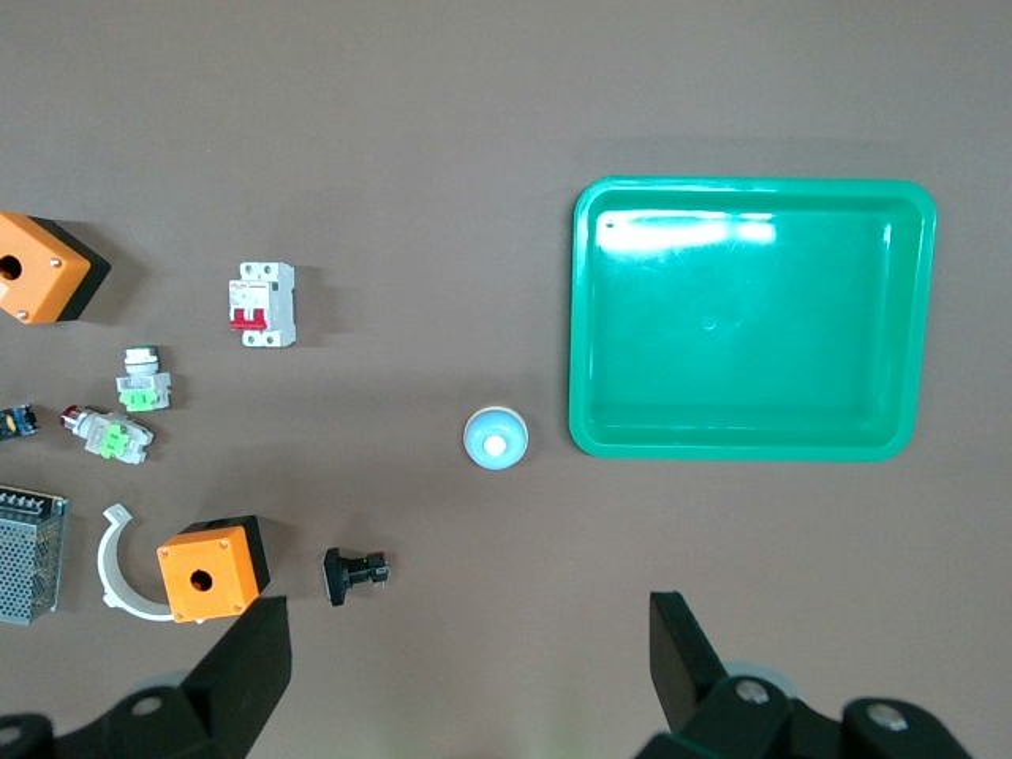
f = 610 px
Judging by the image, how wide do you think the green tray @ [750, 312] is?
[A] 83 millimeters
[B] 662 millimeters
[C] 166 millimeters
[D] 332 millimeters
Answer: D
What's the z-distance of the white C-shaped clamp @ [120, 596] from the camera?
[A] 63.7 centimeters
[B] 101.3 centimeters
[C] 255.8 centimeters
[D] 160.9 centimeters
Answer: A
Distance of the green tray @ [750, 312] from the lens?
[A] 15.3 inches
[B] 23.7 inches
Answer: B
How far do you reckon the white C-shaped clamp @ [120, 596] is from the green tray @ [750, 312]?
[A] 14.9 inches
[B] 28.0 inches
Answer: B
